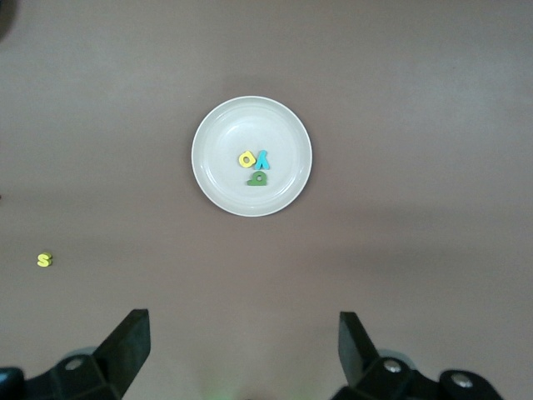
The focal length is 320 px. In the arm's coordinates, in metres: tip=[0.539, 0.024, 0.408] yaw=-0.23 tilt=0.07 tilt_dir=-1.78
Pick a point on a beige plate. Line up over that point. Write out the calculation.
Beige plate: at (251, 125)
Going straight down, the gripper lands at: (259, 191)
Error right in the image ≈ -0.011 m
Error up in the image ≈ 0.111 m
Image right, in the arm's axes = (cos(yaw), sin(yaw)) = (cos(-0.23), sin(-0.23)) = (0.974, -0.228)
Image up, in the arm's axes = (-sin(yaw), cos(yaw)) = (0.228, 0.974)
Move = error right · image right + error up · image up = -0.011 · (0.974, -0.228) + 0.111 · (0.228, 0.974) = (0.015, 0.111) m
New position = tip + move = (0.539, 0.024) + (0.015, 0.111) = (0.554, 0.135) m
Length of the move = √(0.015² + 0.111²) = 0.112 m
Lined up already (within 0.02 m)? 0.112 ≥ 0.02, so no
